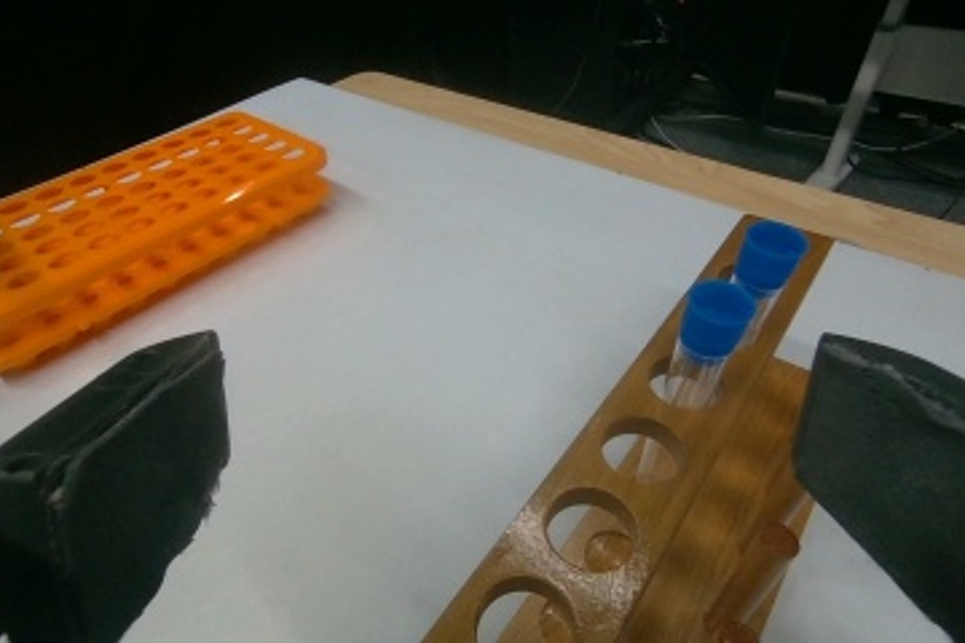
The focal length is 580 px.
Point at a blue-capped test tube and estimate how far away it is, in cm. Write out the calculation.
Location: (719, 301)
Endpoints: (679, 338), (730, 351)
Size in pixels = √((730 - 679)² + (351 - 338)²) = 53 px
Real size ≈ 1.3 cm
Distance = focal length × real size / size in pixels = 580 × 1.3 / 53 = 14.2 cm
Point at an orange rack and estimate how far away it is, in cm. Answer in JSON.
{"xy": [81, 247], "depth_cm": 33.2}
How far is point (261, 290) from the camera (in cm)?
36.8
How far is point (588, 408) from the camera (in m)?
0.281
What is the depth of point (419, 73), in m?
1.653
